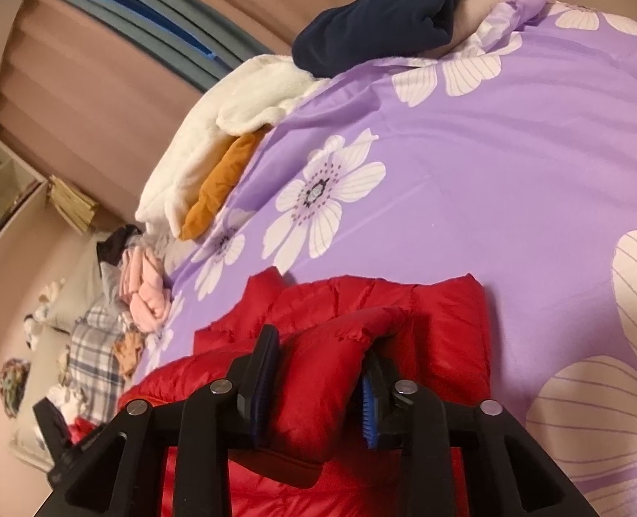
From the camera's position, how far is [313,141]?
1.353ft

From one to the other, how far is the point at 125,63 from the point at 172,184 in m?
0.888

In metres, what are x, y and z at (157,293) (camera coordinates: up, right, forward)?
(-0.088, -0.410, 0.658)

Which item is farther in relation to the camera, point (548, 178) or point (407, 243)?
point (407, 243)

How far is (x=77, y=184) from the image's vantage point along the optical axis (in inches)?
43.91

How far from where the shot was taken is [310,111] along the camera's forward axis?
0.385 meters

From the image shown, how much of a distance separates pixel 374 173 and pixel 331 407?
25.0 centimetres

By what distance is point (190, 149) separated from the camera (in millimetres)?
500

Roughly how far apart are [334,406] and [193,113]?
61.7 centimetres

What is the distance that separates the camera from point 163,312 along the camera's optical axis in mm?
646

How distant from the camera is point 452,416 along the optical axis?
0.224 ft

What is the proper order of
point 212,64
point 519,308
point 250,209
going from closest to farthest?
point 519,308, point 250,209, point 212,64

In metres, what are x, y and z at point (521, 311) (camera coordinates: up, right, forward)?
(-0.026, 0.102, 0.118)

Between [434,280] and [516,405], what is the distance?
9.2cm

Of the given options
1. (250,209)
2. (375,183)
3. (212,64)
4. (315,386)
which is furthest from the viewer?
(212,64)

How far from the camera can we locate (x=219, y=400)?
2.72 inches

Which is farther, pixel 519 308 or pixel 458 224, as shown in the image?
pixel 458 224

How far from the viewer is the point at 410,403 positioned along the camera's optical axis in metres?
0.070

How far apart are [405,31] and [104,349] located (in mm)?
1148

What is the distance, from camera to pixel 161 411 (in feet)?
0.222

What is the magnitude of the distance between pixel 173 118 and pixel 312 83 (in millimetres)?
900

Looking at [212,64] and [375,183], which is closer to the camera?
[375,183]

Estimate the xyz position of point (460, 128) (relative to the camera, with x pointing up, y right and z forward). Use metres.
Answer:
(0.114, 0.125, 0.215)
